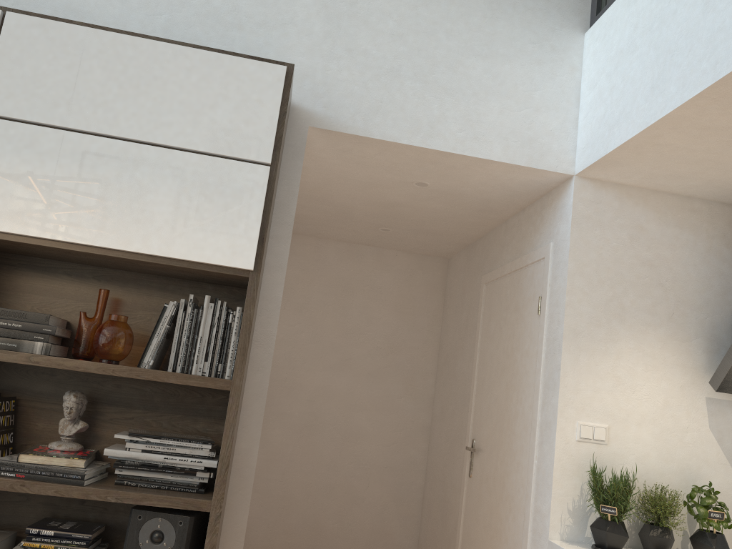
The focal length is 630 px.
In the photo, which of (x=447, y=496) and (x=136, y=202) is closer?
(x=136, y=202)

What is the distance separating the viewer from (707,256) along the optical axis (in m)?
2.87

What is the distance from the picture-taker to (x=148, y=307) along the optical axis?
8.03 ft

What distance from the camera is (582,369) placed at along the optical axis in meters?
2.69

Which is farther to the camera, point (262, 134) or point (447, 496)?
point (447, 496)

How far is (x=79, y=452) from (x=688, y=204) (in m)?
2.74

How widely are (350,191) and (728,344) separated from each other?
1977mm

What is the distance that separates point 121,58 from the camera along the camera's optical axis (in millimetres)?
2250

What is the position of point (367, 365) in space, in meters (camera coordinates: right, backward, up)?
(0.01, -4.56, -0.66)

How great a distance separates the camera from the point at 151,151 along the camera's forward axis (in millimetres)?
2213

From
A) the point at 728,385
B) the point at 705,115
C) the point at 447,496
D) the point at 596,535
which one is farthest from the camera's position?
the point at 447,496

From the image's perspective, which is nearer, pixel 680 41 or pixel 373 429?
pixel 680 41

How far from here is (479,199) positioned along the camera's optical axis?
10.9ft

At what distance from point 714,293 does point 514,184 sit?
102 cm

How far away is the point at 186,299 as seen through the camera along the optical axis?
2473 mm

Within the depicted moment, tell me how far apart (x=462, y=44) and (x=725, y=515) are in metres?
2.33

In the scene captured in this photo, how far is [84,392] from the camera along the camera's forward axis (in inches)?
92.9

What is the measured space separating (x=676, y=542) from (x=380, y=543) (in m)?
2.23

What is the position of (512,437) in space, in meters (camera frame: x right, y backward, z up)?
(0.71, -3.07, -0.79)

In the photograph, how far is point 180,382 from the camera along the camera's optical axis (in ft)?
6.95

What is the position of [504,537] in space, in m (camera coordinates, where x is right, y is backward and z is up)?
(0.65, -2.98, -1.23)

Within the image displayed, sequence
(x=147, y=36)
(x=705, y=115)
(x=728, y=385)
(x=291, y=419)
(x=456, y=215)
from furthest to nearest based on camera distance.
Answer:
(x=291, y=419) > (x=456, y=215) > (x=728, y=385) > (x=147, y=36) > (x=705, y=115)

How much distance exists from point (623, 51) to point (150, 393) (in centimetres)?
230
